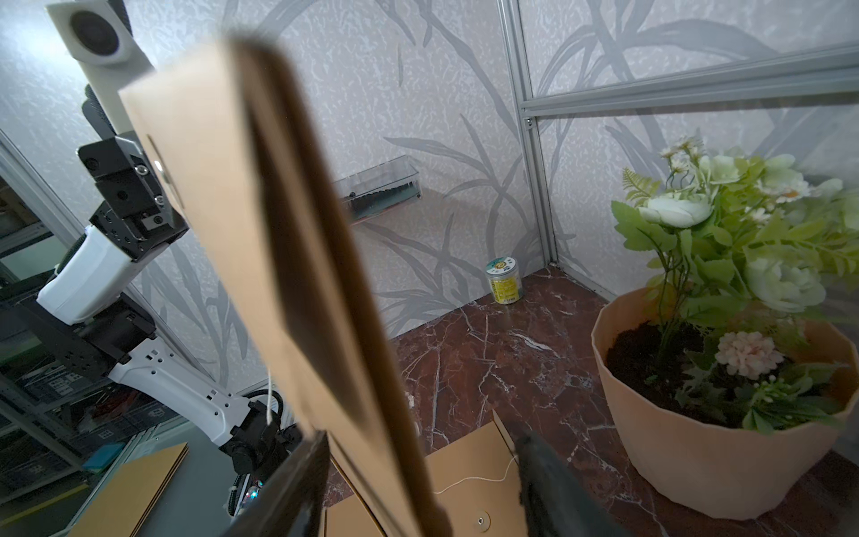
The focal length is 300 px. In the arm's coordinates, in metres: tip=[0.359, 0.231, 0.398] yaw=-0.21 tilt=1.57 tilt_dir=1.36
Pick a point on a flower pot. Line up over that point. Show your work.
Flower pot: at (729, 472)
Going straight down, the gripper lands: below the image
Gap right in the image: about 0.206 m
Gap up in the image: about 0.108 m
Image right, in the arm's axes = (cos(yaw), sin(yaw)) = (cos(-0.21), sin(-0.21)) = (0.978, -0.208)
Image up, in the arm's axes = (-sin(yaw), cos(yaw)) = (0.208, 0.978)
Move = gap right * image right + gap up * image up = 0.206 * (0.978, -0.208) + 0.108 * (0.208, 0.978) = (0.224, 0.063) m
New position = tip + move = (0.359, 0.231) + (0.224, 0.063) = (0.583, 0.294) m
Length of the move = sqrt(0.224^2 + 0.063^2) = 0.233 m
Lined up before moving (within 0.02 m)? 0.233 >= 0.02, so no
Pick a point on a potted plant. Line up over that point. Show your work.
Potted plant: at (729, 375)
Going straight down, the gripper lands: below the image
Gap right in the image: about 0.243 m
Gap up in the image: about 0.160 m
Image right, in the arm's axes = (cos(yaw), sin(yaw)) = (cos(-0.21), sin(-0.21)) = (0.978, -0.208)
Image up, in the arm's axes = (-sin(yaw), cos(yaw)) = (0.208, 0.978)
Move = gap right * image right + gap up * image up = 0.243 * (0.978, -0.208) + 0.160 * (0.208, 0.978) = (0.271, 0.106) m
New position = tip + move = (0.359, 0.231) + (0.271, 0.106) = (0.630, 0.337) m
Length of the move = sqrt(0.271^2 + 0.106^2) = 0.291 m
Lined up before moving (within 0.02 m)? 0.291 >= 0.02, so no
